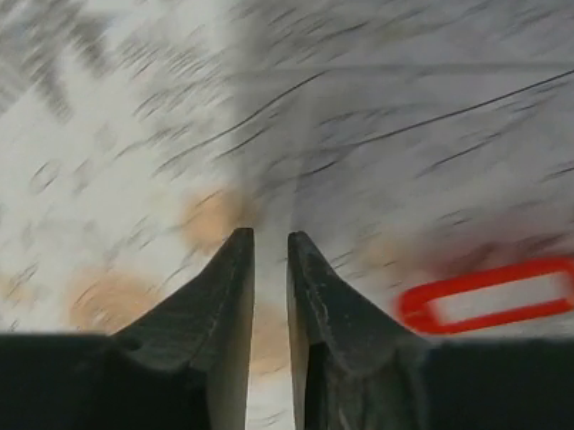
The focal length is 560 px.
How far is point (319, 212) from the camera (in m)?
0.147
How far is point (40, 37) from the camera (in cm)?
14.9
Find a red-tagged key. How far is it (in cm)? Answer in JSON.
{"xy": [443, 308], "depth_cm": 14.5}
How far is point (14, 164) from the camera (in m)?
0.167
